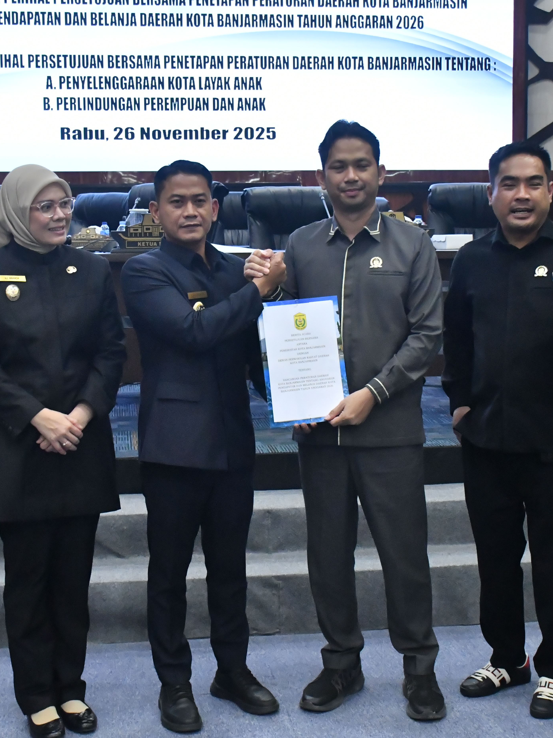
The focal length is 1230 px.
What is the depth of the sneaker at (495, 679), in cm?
383.9
